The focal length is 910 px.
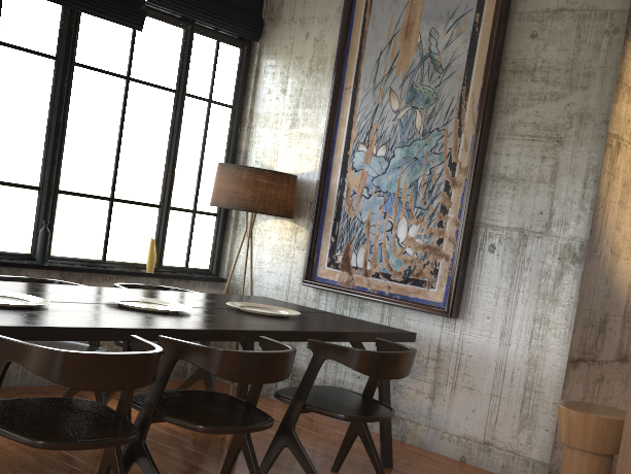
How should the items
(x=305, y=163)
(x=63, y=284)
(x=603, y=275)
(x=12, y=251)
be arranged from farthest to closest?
(x=305, y=163) > (x=12, y=251) > (x=603, y=275) > (x=63, y=284)

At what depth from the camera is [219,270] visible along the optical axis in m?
9.04

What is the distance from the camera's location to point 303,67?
858cm

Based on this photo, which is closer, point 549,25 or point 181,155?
point 549,25

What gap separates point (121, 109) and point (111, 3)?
0.87m

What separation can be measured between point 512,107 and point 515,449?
2.62 m

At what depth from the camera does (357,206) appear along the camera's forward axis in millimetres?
7901

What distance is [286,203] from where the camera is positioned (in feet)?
26.4

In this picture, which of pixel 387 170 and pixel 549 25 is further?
pixel 387 170

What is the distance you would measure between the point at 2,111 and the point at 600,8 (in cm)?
455

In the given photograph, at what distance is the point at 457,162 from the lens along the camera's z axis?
7248mm

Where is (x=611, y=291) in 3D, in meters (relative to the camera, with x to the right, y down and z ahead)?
(2.29, 0.41, 6.89)

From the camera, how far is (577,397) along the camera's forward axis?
264 inches

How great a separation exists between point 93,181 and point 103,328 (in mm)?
3509

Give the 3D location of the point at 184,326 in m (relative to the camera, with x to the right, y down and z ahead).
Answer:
(-0.72, 0.50, 5.12)

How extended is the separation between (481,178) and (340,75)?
68.7 inches

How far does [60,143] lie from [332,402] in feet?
11.1

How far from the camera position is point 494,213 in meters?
7.04

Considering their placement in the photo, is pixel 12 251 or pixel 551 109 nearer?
pixel 551 109

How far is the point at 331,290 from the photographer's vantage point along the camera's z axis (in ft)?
26.0

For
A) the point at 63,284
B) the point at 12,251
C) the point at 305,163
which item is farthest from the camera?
the point at 305,163

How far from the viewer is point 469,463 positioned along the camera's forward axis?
6968mm

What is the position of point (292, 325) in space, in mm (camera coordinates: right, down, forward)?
(-146, 572, 5928)
